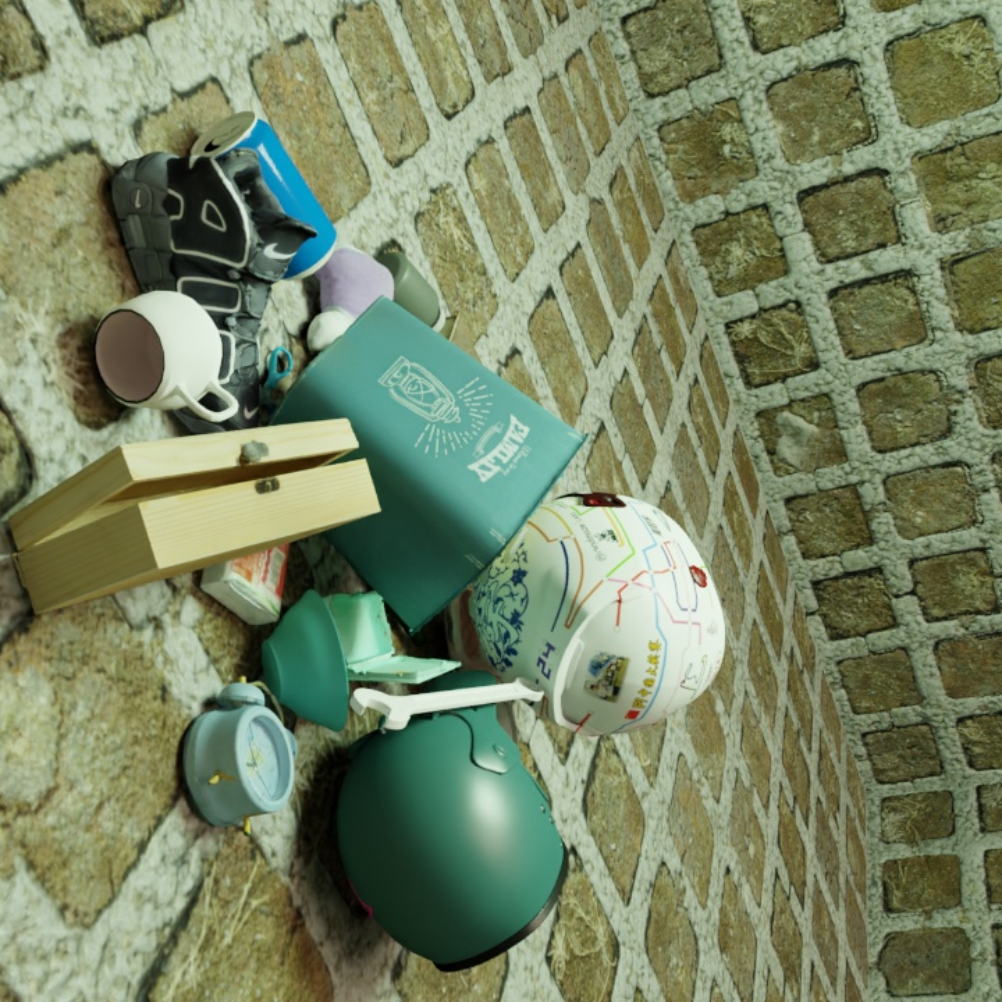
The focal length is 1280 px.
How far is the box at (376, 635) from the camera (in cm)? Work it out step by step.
Edges: (324, 599), (460, 664)
Physical span across the view ≈ 13.7 cm
Span in the image = √((460 - 324)² + (664 - 599)²) = 151 px
Distance from the camera = focal length × physical span / span in the image = 1280 × 13.7 / 151 = 116.1 cm
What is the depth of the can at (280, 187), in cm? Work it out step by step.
Edges: (213, 125), (321, 266)
Physical span across the view ≈ 16.5 cm
Span in the image = √((321 - 213)² + (266 - 125)²) = 178 px
Distance from the camera = focal length × physical span / span in the image = 1280 × 16.5 / 178 = 118.7 cm
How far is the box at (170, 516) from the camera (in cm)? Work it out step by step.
Edges: (13, 558), (363, 459)
Physical span across the view ≈ 26.1 cm
Span in the image = √((363 - 13)² + (558 - 459)²) = 364 px
Distance from the camera = focal length × physical span / span in the image = 1280 × 26.1 / 364 = 91.8 cm
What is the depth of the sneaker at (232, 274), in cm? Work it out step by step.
Edges: (167, 152), (248, 428)
Physical span across the view ≈ 23.5 cm
Span in the image = √((248 - 167)² + (428 - 152)²) = 288 px
Distance from the camera = focal length × physical span / span in the image = 1280 × 23.5 / 288 = 104.4 cm
